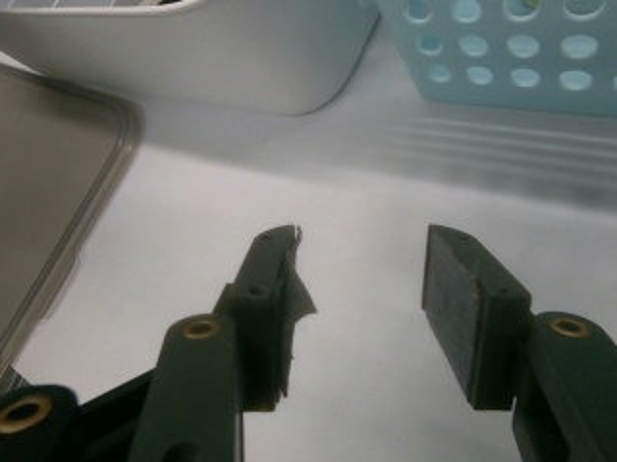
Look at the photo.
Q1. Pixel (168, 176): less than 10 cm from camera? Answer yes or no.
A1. no

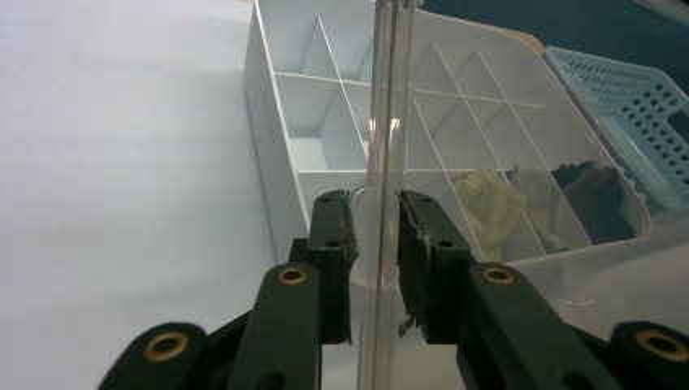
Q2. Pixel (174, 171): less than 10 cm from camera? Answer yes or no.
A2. no

